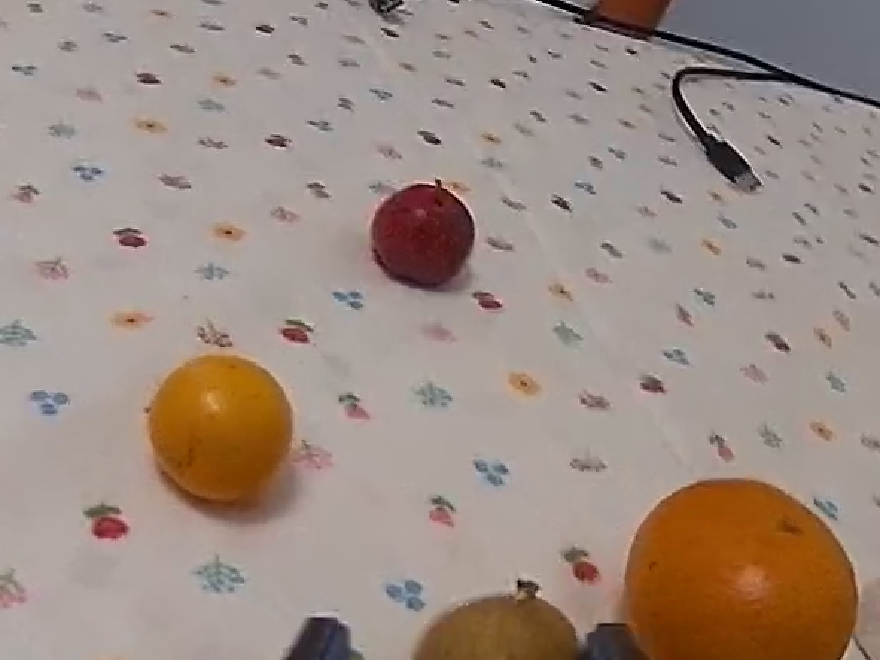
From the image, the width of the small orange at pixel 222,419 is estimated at 2.4 cm.
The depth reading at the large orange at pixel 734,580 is 17.4 cm.
